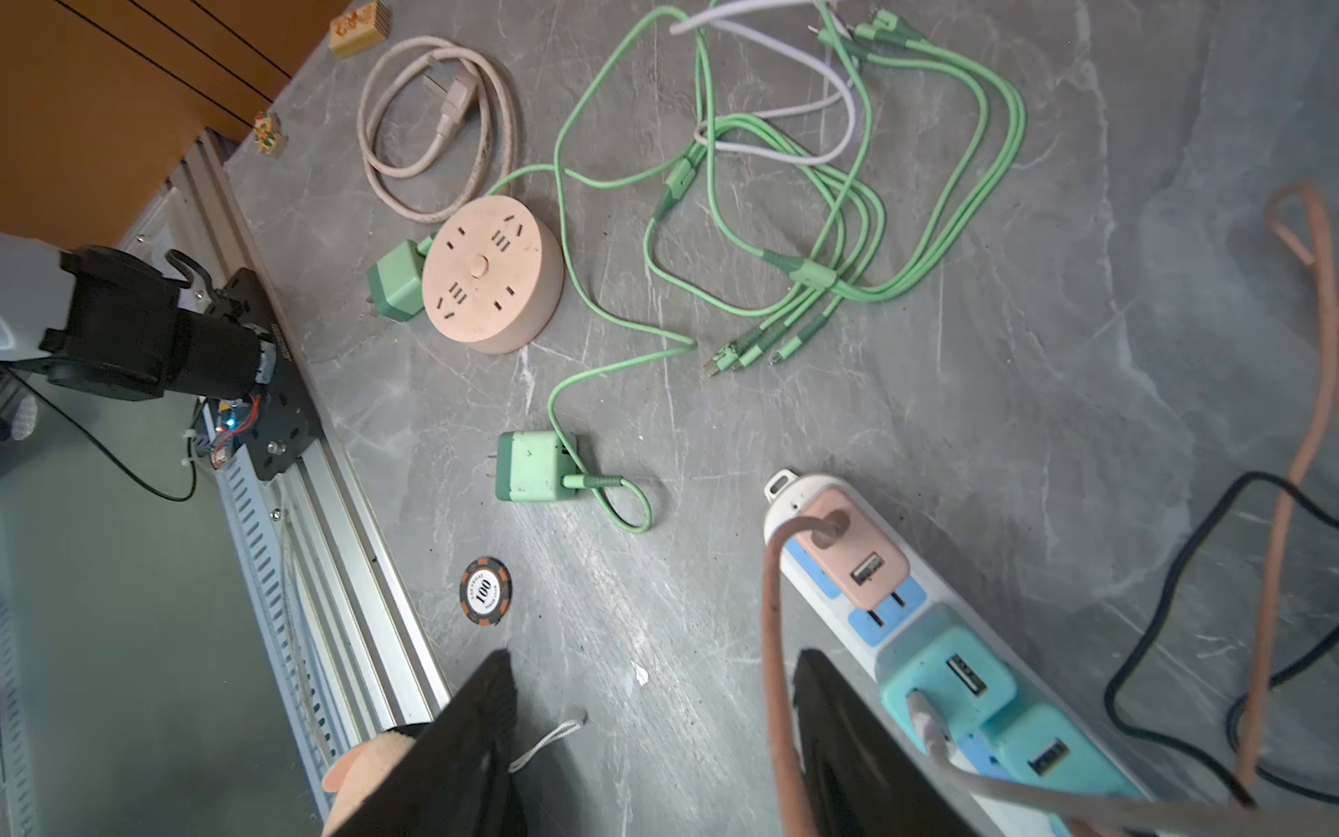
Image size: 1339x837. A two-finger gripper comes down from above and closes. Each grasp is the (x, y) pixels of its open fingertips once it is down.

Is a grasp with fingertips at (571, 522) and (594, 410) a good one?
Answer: Yes

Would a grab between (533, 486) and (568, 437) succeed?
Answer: No

